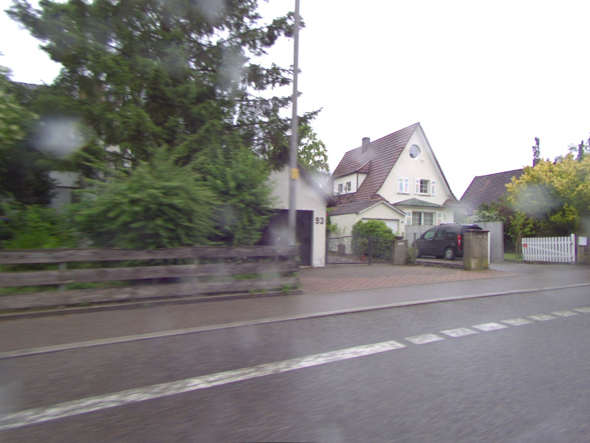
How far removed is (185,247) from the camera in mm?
6110

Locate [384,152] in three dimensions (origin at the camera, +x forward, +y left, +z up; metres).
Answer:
(32.80, -7.97, 5.94)

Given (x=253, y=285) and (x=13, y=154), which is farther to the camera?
(x=13, y=154)

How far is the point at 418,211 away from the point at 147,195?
34.0 metres

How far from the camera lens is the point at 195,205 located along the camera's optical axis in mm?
6467

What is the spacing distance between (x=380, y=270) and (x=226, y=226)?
4874 millimetres

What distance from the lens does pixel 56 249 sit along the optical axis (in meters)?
5.13

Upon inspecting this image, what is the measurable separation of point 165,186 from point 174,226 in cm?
72

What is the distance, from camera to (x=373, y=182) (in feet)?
101

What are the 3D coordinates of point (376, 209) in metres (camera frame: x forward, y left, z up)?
(20.37, -4.50, 0.63)

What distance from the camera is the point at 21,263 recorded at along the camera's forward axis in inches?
215

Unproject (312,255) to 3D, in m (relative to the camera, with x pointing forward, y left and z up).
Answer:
(13.88, -0.65, -1.24)

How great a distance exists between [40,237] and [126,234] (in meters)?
1.29

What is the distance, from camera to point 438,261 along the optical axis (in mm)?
13581

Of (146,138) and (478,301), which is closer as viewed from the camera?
(478,301)

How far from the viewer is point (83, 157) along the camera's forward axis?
24.4 ft

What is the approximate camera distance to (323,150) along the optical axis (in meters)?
45.0

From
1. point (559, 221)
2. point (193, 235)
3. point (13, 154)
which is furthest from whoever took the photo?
point (559, 221)

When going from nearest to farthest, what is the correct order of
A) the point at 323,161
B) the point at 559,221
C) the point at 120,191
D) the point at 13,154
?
the point at 120,191, the point at 13,154, the point at 559,221, the point at 323,161

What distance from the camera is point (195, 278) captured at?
622cm

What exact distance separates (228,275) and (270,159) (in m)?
4.50

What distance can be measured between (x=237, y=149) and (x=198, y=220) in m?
2.31

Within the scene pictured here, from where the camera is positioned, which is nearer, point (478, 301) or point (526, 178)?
point (478, 301)
